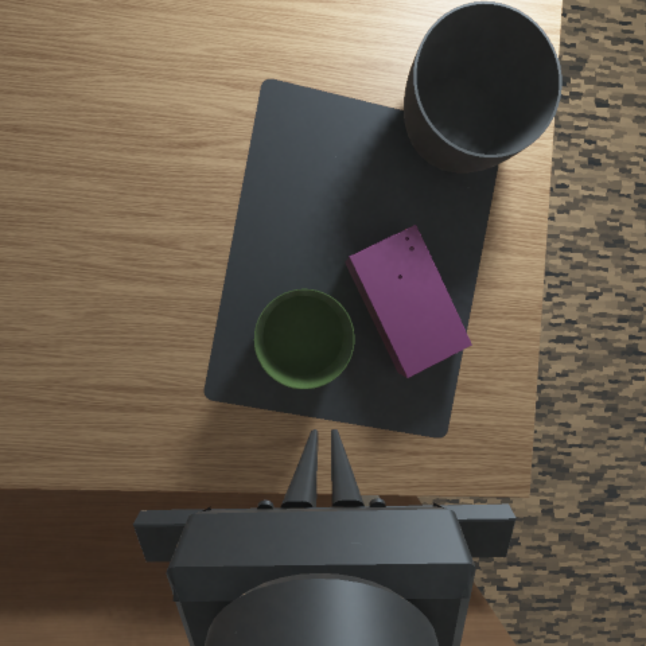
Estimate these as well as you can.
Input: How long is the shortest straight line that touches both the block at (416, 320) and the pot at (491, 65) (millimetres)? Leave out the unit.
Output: 81
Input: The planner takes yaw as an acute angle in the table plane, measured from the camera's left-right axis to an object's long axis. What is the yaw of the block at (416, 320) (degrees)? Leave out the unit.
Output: 64
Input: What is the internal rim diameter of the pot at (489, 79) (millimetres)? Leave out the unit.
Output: 168
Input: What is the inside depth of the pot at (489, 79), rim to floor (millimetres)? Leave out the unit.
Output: 91
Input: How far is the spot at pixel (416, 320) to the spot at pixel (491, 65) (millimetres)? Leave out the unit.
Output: 353
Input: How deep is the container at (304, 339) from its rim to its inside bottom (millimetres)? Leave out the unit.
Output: 71
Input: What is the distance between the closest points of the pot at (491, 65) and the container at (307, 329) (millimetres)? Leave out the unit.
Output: 214
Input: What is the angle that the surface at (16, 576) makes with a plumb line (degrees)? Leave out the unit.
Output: 0
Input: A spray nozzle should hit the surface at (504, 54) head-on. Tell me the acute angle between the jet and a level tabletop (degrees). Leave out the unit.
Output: 12
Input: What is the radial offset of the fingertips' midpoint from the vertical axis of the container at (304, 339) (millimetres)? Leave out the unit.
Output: 26
